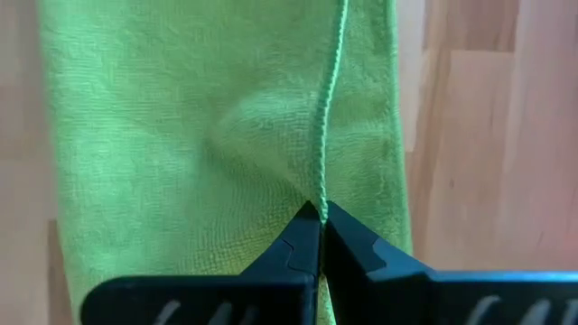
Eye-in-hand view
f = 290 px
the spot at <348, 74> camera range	12.6 centimetres
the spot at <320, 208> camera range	9.8 centimetres
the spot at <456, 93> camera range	14.0 centimetres
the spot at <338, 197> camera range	12.4 centimetres
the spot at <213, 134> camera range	12.8 centimetres
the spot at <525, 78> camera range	13.9 centimetres
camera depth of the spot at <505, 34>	13.8 centimetres
